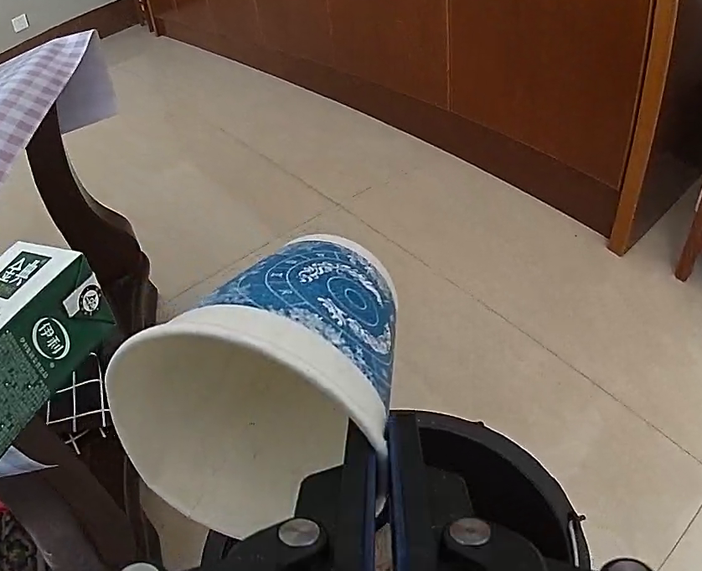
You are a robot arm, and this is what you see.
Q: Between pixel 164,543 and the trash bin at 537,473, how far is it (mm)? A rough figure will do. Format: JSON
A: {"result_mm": 447}
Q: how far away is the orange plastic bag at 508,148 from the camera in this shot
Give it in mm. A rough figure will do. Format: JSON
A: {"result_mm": null}
